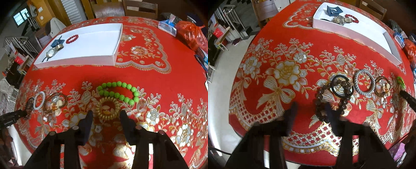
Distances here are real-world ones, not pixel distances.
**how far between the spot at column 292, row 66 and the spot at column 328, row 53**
Straight-line distance, the spot at column 292, row 66 to the spot at column 328, row 53: 0.080 m.

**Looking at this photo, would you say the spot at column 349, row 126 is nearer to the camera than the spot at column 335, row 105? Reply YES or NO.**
YES

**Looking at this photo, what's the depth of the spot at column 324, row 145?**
The depth of the spot at column 324, row 145 is 0.110 m.

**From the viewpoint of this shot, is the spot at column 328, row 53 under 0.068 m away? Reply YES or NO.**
NO

